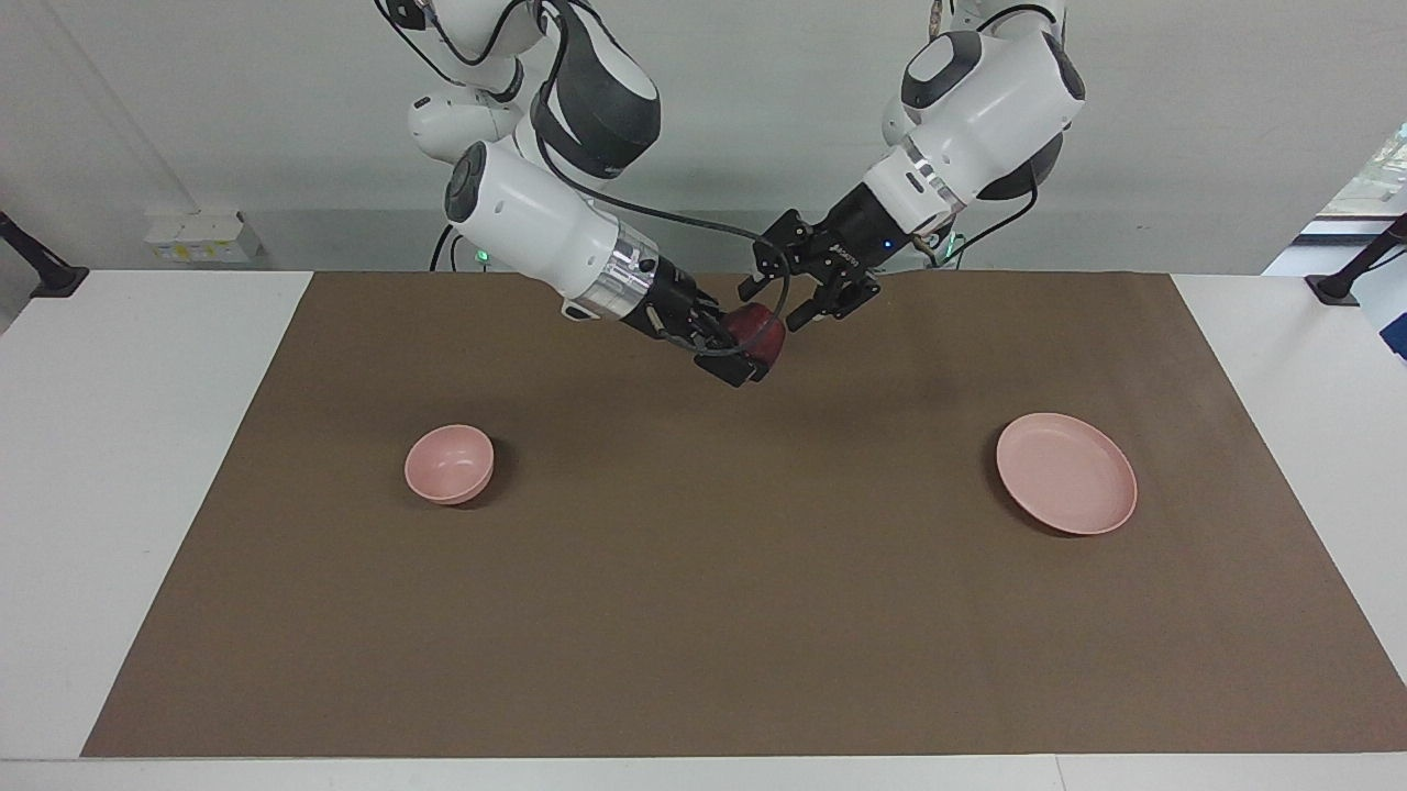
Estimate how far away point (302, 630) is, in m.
0.852
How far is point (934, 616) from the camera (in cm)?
87.4
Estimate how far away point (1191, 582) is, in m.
0.905
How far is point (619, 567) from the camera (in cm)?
90.6
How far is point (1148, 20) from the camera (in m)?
1.523
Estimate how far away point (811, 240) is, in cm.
65.9
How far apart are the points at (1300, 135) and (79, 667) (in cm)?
269.7
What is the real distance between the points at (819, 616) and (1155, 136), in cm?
166.5
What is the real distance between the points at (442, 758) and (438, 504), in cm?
32.4
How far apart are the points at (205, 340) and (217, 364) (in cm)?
6.9
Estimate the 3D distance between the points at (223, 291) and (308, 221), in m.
0.845
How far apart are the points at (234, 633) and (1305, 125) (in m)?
2.527
